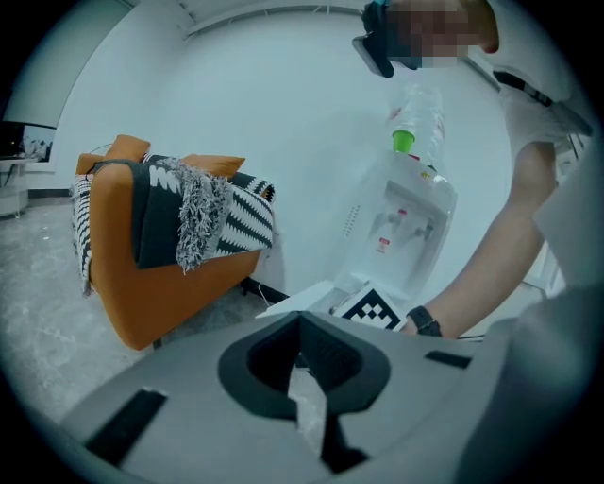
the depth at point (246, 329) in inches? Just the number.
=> 2.9
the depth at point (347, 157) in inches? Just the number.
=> 24.8
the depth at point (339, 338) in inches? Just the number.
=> 2.6
